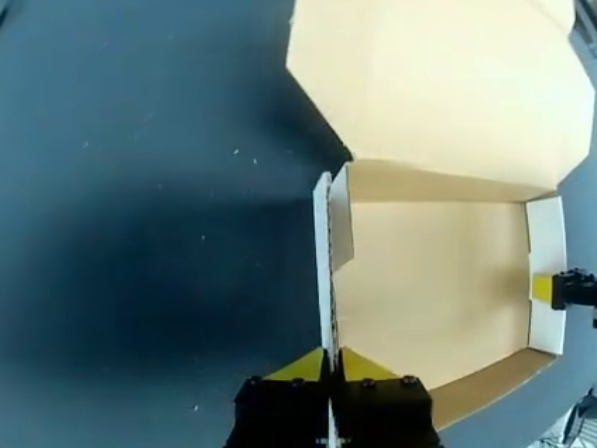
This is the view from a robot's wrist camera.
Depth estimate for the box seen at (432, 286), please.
186mm
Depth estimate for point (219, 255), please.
162mm
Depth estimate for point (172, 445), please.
143mm
